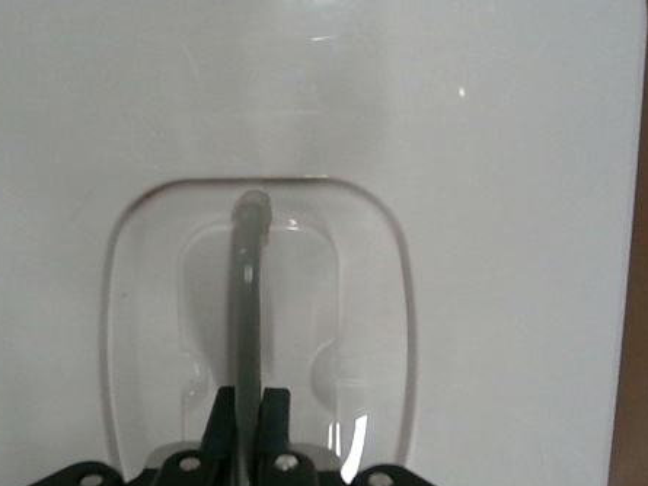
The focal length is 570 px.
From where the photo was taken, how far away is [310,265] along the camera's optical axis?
0.536ft

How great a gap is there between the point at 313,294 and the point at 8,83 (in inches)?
4.05

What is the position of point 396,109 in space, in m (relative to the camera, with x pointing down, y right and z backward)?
(-0.037, 0.020, -0.157)

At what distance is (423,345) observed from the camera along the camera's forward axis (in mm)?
172

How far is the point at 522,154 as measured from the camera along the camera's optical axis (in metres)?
0.165

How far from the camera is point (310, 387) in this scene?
0.171m

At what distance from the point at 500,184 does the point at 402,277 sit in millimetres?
39

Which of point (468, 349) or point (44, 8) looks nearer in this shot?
point (44, 8)

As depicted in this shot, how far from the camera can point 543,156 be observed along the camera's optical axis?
16.6 centimetres

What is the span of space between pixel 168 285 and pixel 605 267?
0.424 ft

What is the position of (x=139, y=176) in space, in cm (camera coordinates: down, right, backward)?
(-1.8, -5.1, -15.3)

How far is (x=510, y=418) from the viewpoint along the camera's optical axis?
0.179m

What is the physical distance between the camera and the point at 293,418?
6.78 inches

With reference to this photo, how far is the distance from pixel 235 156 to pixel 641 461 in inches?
23.70

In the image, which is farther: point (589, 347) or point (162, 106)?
point (589, 347)

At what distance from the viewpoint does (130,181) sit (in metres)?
0.153

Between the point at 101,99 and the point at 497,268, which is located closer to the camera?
the point at 101,99

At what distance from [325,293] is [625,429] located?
534 millimetres

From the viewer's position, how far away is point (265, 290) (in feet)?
0.532

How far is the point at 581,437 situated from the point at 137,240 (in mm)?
150

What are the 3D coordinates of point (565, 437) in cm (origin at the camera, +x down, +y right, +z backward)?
(6.1, 7.6, -18.3)
